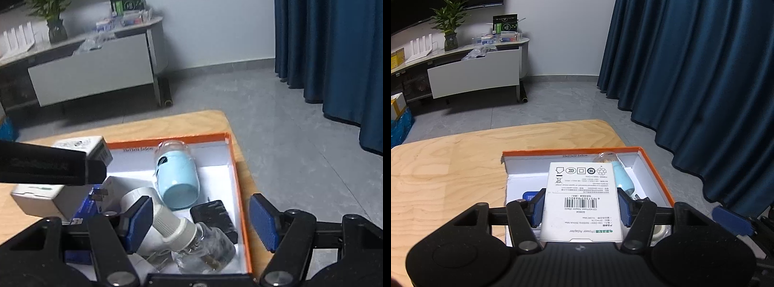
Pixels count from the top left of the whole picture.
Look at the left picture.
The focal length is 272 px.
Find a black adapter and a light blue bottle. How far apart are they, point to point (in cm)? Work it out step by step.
Black adapter: pixel (215, 217), depth ≈ 24.9 cm
Light blue bottle: pixel (176, 176), depth ≈ 27.5 cm
Difference across the image ≈ 5.2 cm
Depth difference = 27.5 - 24.9 = 2.6 cm
Straight-line distance = sqrt(difference across the image^2 + depth difference^2) = sqrt(5.2^2 + 2.6^2) = 5.8 cm
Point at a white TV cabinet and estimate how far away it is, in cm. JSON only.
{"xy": [90, 70], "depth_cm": 113.9}
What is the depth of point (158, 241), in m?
0.220
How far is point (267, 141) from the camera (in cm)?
106.7
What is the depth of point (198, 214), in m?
0.255
